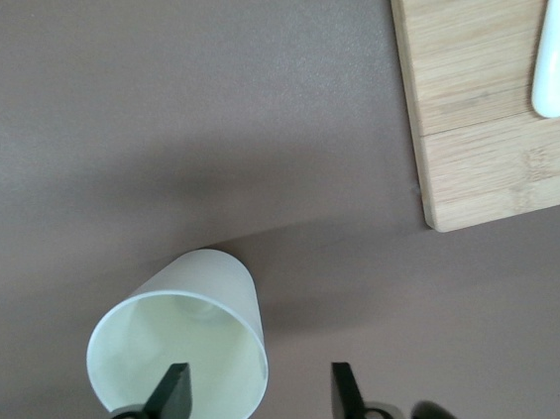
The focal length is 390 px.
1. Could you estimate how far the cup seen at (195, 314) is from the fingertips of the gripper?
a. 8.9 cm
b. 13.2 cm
a.
